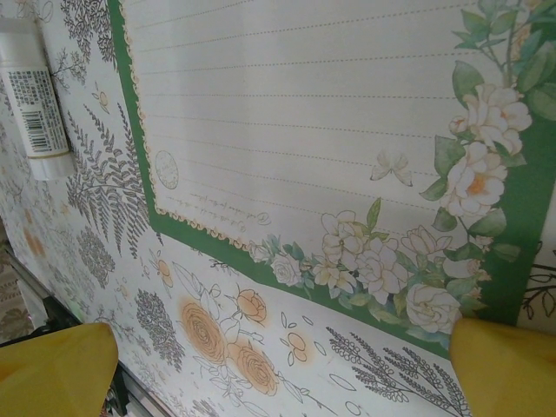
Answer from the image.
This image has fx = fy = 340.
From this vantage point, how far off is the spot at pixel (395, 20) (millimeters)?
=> 78 mm
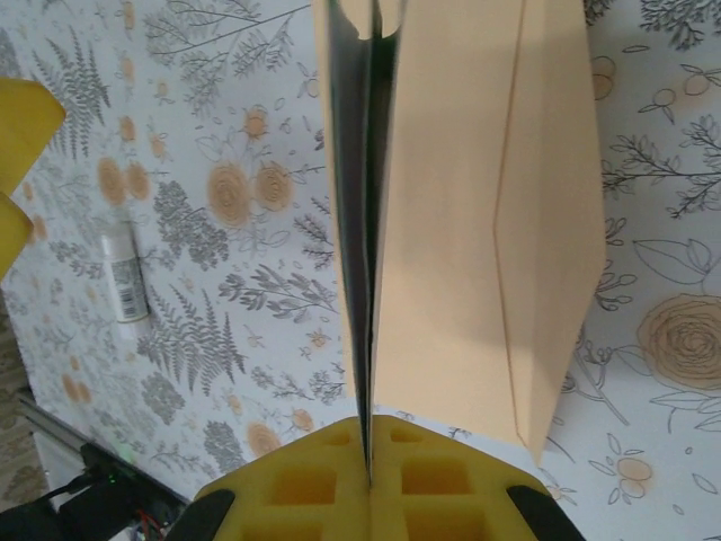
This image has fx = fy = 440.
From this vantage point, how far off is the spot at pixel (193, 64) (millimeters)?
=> 275 mm
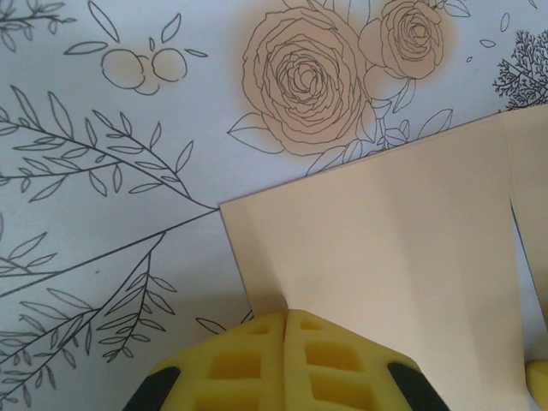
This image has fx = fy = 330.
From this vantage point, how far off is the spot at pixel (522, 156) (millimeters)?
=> 129 mm
